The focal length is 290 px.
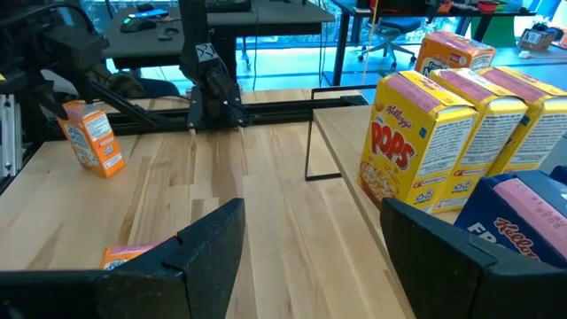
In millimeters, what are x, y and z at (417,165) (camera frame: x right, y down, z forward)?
(100, 4, 224)

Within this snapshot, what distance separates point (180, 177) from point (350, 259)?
333 mm

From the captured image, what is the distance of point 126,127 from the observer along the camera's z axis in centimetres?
63.1

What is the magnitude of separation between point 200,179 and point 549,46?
4.77 meters

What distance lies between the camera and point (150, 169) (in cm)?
54.8

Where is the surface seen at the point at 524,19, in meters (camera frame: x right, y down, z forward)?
(2.849, -1.707, 3.452)

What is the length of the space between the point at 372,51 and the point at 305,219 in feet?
11.05

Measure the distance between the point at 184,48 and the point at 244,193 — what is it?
30.9cm

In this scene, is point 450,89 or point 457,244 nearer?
point 457,244

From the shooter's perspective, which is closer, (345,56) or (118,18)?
(118,18)

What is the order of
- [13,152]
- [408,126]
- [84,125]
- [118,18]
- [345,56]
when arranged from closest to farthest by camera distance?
[408,126] < [84,125] < [13,152] < [118,18] < [345,56]

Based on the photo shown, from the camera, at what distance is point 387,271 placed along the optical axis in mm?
399

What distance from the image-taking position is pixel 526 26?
3483 millimetres

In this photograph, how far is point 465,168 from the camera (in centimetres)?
24.9

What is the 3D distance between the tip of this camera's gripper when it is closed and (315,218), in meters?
0.37

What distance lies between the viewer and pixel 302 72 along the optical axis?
9.524 ft

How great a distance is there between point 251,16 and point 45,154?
2.297 feet

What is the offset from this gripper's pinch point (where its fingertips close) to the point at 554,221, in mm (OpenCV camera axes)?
(103, 8, 13)

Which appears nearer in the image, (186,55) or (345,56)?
(186,55)

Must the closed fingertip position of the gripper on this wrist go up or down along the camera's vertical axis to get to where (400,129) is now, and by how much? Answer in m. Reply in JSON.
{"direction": "up", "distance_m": 0.043}

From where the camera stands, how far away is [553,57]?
11.372ft

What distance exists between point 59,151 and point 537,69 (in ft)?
14.03

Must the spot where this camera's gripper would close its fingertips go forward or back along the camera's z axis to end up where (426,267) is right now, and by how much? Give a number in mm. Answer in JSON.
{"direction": "back", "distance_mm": 34}

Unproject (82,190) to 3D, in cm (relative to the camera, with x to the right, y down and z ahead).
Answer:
(-36.3, 5.3, 49.9)

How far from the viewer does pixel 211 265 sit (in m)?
0.07

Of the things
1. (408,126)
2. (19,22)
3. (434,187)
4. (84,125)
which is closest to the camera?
(408,126)

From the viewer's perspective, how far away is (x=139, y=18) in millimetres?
1087
